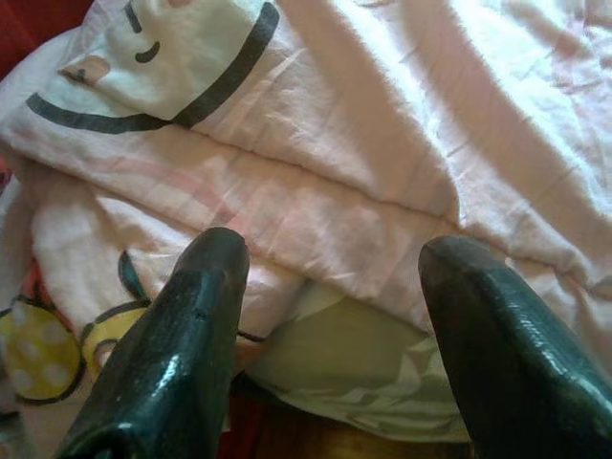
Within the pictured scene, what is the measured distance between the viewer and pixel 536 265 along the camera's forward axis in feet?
0.598

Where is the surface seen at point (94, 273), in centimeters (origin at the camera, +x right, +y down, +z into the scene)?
(-11.0, 2.4, 20.0)

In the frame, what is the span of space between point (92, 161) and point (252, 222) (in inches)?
3.75

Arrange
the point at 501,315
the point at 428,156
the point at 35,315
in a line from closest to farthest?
the point at 501,315, the point at 428,156, the point at 35,315

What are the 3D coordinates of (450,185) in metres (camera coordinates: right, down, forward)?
(0.072, -0.021, 0.189)

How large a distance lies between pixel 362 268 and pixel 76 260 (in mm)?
153

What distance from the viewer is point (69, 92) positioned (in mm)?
220

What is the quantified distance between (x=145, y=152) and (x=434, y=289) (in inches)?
6.94

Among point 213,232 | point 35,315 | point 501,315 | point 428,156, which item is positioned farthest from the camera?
point 35,315

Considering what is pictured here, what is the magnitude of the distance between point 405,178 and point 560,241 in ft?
0.258

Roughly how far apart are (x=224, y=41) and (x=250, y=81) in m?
0.024

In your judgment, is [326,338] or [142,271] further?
[326,338]

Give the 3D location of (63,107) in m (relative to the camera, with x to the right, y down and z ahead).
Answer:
(-0.137, -0.068, 0.218)

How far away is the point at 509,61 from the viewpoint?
0.712 ft

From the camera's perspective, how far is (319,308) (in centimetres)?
22.0

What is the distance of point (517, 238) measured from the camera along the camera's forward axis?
0.185 m

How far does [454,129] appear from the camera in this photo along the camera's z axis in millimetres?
206

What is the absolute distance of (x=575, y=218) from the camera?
7.06 inches

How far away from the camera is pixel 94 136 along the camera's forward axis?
0.213 m

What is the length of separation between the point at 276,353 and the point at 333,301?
0.053 meters

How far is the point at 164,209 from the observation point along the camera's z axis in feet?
0.674

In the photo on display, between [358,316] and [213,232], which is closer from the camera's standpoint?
[213,232]

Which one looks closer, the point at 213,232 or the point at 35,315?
the point at 213,232
